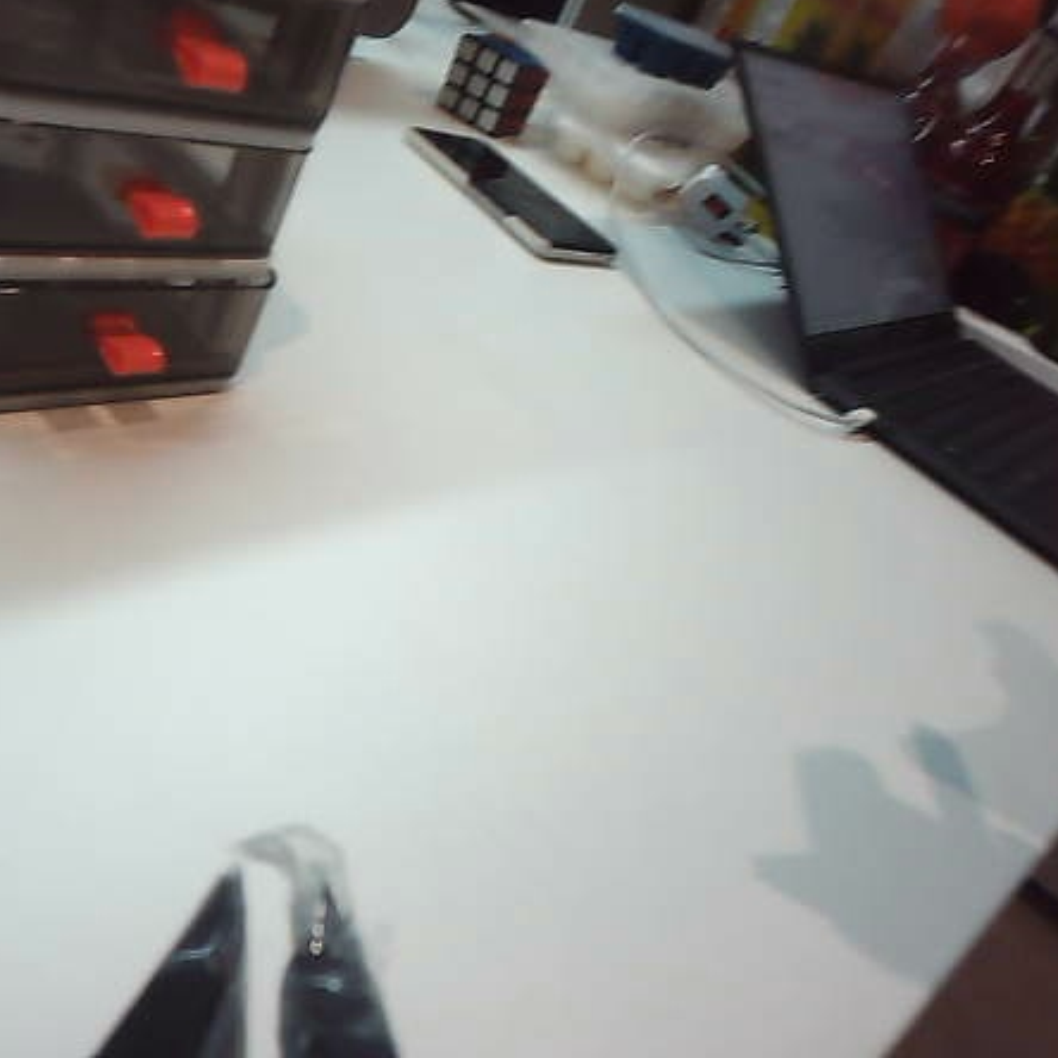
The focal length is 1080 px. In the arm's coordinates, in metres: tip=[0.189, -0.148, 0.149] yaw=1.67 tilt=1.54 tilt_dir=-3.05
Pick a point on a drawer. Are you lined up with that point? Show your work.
Drawer: pixel (5, 187)
Going straight down, the gripper lands: below the picture
Gap right in the picture: about -0.095 m
Gap up in the picture: about 0.252 m
Picture right, in the arm's axes = (cos(yaw), sin(yaw)) = (cos(1.67), sin(1.67)) = (-0.099, 0.995)
Picture up, in the arm's axes = (-sin(yaw), cos(yaw)) = (-0.995, -0.099)
Move = gap right * picture right + gap up * picture up = -0.095 * (-0.099, 0.995) + 0.252 * (-0.995, -0.099) = (-0.241, -0.119) m
Target = tip + move = (0.189, -0.148) + (-0.241, -0.119) = (-0.052, -0.267) m
Length of the move = sqrt((-0.241)^2 + (-0.119)^2) = 0.269 m
Lined up (within 0.02 m)? 0.269 >= 0.02, so no
